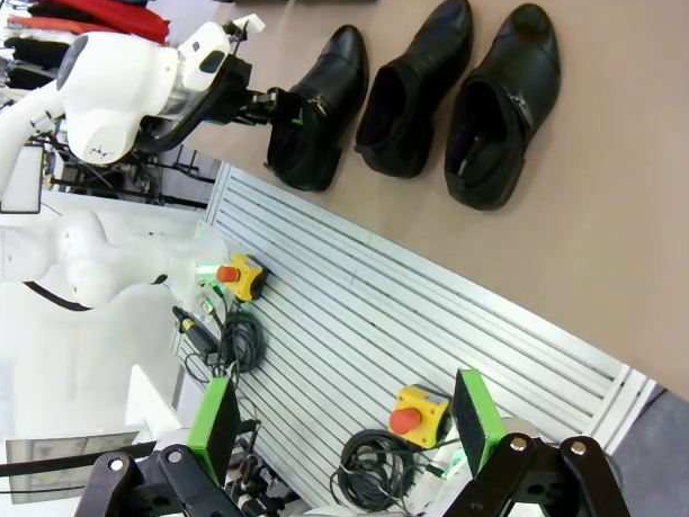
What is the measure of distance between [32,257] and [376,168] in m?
0.612

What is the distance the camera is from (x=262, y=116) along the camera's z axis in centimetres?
52.8

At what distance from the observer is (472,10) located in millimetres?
478

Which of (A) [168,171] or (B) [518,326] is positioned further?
(A) [168,171]

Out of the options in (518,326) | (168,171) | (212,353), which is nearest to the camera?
(518,326)

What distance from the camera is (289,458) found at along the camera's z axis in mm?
832

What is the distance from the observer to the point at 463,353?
2.015ft

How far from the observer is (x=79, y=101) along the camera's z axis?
1.179 ft

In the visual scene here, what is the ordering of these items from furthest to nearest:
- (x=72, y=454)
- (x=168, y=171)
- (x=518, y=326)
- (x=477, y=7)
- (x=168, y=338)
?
1. (x=168, y=171)
2. (x=168, y=338)
3. (x=72, y=454)
4. (x=518, y=326)
5. (x=477, y=7)

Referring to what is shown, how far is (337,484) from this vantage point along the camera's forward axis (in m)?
0.747

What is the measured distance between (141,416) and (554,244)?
1.196m

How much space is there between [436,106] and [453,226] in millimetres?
156

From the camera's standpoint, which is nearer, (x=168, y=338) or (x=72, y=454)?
(x=72, y=454)

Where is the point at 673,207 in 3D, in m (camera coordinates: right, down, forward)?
(0.347, -0.055, 0.330)

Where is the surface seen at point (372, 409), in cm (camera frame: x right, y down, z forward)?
(5.1, 27.5, 71.3)

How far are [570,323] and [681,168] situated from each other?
216 mm

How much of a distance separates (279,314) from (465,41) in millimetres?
645

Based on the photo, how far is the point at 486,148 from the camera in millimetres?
443

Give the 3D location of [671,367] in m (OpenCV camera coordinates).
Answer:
(0.346, 0.113, 0.323)

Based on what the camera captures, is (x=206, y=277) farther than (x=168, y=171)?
No

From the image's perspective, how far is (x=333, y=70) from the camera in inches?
22.15

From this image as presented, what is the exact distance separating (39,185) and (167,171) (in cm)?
207.3

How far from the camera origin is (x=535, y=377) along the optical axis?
1.770ft
